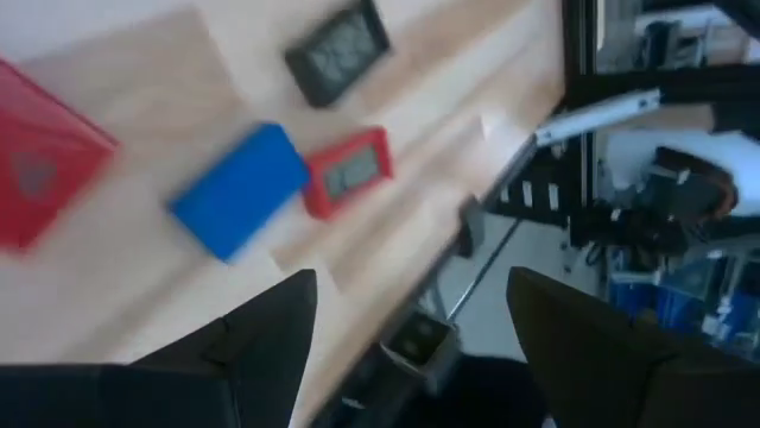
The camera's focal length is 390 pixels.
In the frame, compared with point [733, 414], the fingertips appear higher.
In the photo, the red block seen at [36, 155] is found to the left of the gripper.
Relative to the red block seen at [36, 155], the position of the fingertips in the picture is lower.
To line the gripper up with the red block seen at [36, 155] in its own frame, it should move 11.6 cm left and 3.4 cm up.
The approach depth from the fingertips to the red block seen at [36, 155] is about 1.9 cm.
